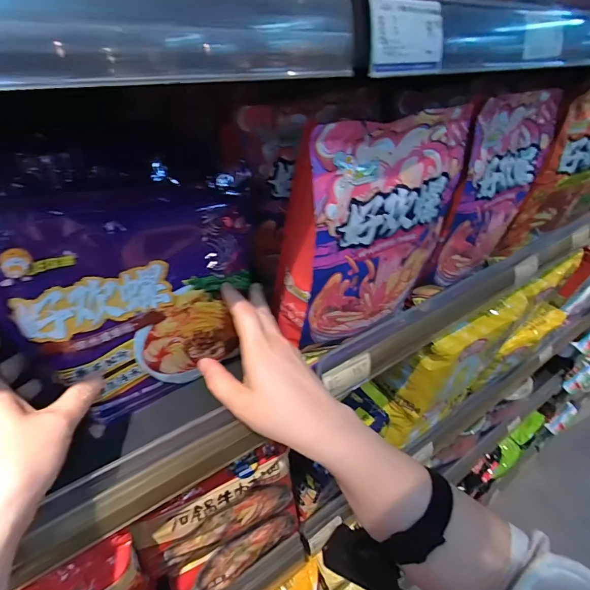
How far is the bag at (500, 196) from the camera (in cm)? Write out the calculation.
Edges: (517, 92), (463, 277)
Real size ≈ 22.9 cm
Size in the image = √((517 − 463)² + (277 − 92)²) = 193 px
Focal length ≈ 380 px
Depth = focal length × real size / size in the image = 380 × 22.9 / 193 = 45.1 cm
